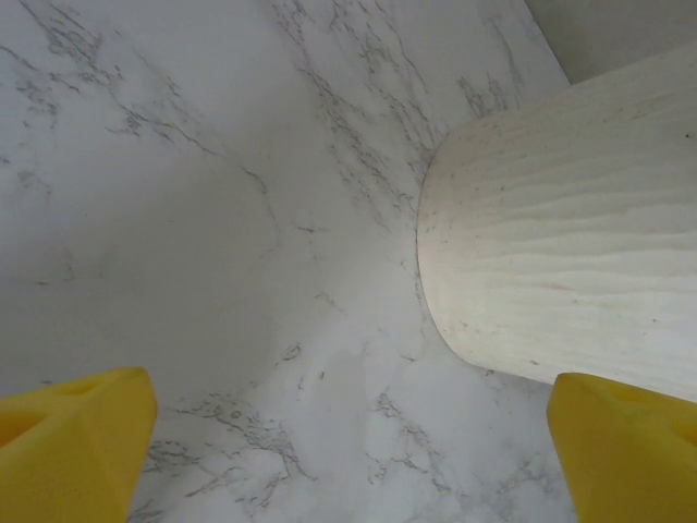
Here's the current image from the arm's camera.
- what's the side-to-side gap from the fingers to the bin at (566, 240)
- Right 11.7cm.
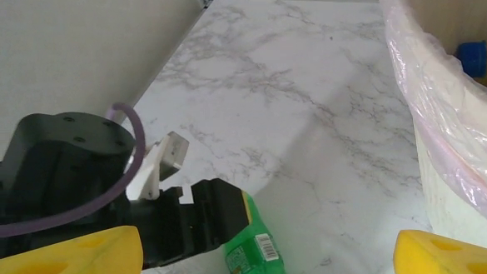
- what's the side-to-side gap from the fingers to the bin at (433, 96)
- Right 6.0cm.
